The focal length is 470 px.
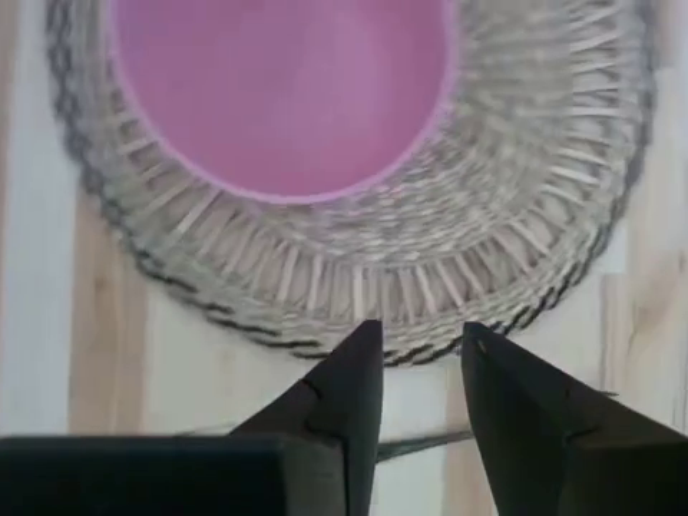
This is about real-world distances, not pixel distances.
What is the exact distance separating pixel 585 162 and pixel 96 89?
0.31 m

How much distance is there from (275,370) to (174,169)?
0.13 m

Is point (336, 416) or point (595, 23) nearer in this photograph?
point (336, 416)

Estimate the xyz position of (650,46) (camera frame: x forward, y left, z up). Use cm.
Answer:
(31.5, -22.0, 15.2)

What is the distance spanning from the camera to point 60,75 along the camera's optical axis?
26.7 cm

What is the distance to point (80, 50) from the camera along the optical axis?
268 mm

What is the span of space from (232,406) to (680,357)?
1.023 ft

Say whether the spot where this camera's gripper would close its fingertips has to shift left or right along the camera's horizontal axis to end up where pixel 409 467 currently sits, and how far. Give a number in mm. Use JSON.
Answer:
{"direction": "right", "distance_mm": 22}

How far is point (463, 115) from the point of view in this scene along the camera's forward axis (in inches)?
11.58

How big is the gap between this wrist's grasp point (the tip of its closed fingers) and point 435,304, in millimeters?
184

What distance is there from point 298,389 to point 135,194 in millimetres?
235

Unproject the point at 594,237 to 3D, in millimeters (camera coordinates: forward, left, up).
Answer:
(305, -172, 14)

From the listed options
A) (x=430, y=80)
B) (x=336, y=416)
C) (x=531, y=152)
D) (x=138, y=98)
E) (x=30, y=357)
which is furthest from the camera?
(x=531, y=152)

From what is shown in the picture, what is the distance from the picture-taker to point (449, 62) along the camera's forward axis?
0.22m

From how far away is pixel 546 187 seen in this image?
301mm

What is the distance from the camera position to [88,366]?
26.9 cm

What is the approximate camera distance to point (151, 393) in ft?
0.89

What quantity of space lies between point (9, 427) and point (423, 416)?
0.23 metres

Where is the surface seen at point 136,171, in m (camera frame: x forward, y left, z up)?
(0.271, 0.116, 0.049)

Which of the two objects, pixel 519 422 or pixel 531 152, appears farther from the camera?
pixel 531 152

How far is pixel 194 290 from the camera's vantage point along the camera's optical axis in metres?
0.28

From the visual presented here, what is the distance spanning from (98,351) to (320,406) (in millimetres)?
247

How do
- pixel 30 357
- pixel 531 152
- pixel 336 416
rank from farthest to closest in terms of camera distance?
1. pixel 531 152
2. pixel 30 357
3. pixel 336 416

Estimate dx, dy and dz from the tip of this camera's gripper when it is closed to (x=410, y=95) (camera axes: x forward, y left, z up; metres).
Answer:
(0.137, -0.017, 0.106)

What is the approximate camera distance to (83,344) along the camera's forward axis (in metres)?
0.27

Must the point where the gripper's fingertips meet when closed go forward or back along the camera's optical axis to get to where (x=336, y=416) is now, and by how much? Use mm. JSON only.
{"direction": "back", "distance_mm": 46}

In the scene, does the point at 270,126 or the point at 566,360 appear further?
the point at 566,360
